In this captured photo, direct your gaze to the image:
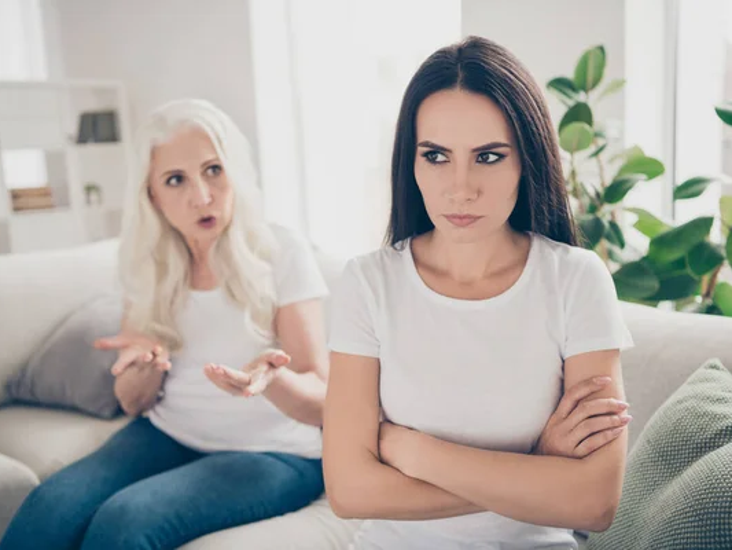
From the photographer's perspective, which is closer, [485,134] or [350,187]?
[485,134]

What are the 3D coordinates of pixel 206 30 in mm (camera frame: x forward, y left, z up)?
(4158, 813, 1244)

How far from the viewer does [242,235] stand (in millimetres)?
1735

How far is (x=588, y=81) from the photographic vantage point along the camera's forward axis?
2025 mm

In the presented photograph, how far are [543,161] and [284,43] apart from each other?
3.21 meters

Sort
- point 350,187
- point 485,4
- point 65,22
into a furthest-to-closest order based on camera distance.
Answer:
point 65,22 > point 350,187 > point 485,4

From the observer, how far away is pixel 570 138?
75.6 inches

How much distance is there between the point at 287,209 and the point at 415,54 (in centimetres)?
105

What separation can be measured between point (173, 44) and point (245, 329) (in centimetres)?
309

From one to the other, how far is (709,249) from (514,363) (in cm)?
83

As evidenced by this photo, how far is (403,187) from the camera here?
1218 mm

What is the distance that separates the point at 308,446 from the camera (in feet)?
5.57

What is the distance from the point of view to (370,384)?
117cm

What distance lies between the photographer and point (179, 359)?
1741mm

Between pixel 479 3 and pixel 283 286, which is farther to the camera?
pixel 479 3

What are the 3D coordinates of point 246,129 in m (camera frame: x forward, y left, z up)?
(4.07, 0.60, 0.72)

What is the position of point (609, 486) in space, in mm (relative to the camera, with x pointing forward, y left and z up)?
(1057, -315, -273)

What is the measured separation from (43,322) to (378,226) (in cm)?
186

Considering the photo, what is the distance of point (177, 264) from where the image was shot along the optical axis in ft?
5.84

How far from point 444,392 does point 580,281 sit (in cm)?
25

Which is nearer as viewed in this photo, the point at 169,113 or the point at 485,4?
the point at 169,113

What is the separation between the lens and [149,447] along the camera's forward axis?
1.71 meters

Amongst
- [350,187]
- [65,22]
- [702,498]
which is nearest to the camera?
[702,498]
